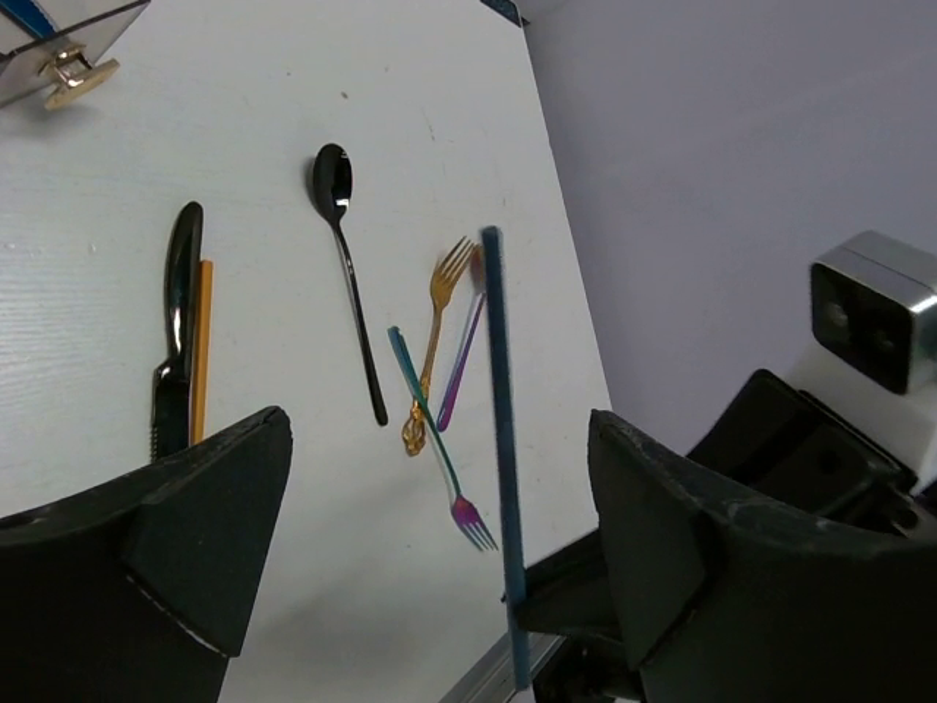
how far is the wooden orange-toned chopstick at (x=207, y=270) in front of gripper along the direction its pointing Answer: 0.170 meters
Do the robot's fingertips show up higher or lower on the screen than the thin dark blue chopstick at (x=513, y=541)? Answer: higher
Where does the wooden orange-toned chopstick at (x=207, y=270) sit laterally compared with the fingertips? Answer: 0.143 meters to the left
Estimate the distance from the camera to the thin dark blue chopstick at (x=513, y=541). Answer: 0.178 meters
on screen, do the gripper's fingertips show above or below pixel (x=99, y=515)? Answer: above
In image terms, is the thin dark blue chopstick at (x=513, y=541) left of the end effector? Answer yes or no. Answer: no
